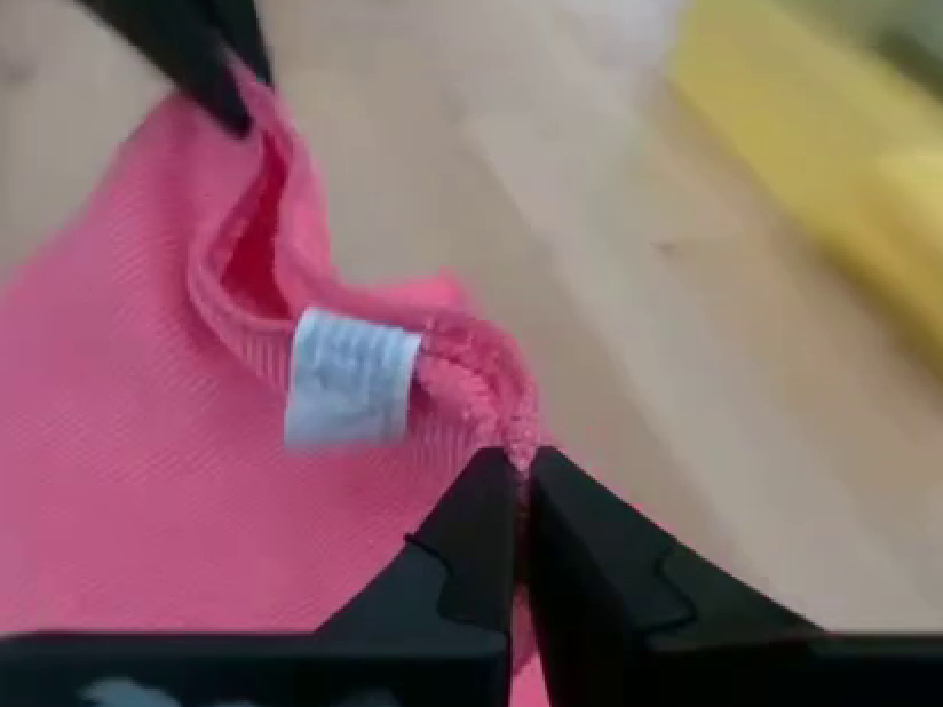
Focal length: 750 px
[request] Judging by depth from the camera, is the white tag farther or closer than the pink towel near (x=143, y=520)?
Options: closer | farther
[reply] closer
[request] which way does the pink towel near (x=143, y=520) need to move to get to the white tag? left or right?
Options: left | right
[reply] right
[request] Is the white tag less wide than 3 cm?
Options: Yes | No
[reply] Yes
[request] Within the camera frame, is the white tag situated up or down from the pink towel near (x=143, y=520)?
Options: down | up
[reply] up
